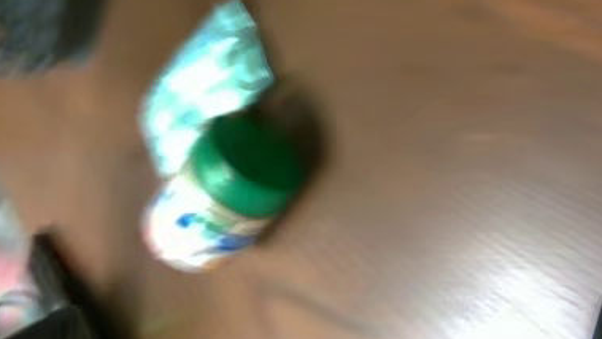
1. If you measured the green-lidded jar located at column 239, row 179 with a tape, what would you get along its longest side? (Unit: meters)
Approximately 0.109m.
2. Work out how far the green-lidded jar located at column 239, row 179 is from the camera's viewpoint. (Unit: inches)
Approximately 11.5in.
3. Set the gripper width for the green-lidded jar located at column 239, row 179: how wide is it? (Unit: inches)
Approximately 2.4in.
